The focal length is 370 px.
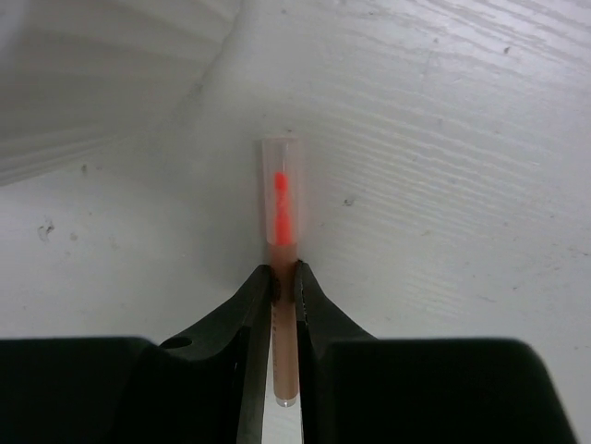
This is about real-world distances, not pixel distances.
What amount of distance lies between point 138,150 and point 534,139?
141mm

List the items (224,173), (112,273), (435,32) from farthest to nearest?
(112,273) → (224,173) → (435,32)

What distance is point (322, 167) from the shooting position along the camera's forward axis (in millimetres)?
133

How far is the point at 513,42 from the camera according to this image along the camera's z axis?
11.4cm

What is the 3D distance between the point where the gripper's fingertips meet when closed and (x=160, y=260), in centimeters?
5.3

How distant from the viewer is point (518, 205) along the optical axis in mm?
132

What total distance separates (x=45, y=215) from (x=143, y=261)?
4.4 cm

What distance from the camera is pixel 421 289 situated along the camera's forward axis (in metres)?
0.147

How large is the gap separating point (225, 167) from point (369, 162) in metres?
0.053

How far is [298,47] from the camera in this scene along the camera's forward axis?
0.393 feet

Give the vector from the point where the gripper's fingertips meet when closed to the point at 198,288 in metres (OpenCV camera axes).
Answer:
(-0.037, 0.008, 0.007)

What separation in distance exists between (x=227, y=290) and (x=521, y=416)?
0.445 ft

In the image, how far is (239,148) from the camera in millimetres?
133

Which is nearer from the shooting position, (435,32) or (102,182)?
(435,32)

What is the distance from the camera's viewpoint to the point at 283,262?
0.473 feet

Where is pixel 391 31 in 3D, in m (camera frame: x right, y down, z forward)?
(0.030, -0.062, 0.116)

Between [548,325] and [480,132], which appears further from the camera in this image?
[548,325]

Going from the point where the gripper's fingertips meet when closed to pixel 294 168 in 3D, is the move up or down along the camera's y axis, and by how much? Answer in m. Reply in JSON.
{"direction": "up", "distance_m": 0.040}

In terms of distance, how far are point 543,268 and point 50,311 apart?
213 millimetres

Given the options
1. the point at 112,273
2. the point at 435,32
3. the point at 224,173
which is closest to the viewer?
the point at 435,32

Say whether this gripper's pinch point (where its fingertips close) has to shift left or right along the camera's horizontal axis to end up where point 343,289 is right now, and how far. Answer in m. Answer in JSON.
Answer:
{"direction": "right", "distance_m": 0.024}

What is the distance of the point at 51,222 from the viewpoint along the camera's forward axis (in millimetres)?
151

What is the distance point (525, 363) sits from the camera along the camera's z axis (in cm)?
3.2

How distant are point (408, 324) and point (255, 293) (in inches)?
3.08

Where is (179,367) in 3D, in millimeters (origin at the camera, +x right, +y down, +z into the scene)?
(-14, 17, 42)

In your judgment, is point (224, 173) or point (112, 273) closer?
point (224, 173)

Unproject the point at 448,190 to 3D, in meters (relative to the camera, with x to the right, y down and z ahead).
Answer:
(0.055, -0.013, 0.132)
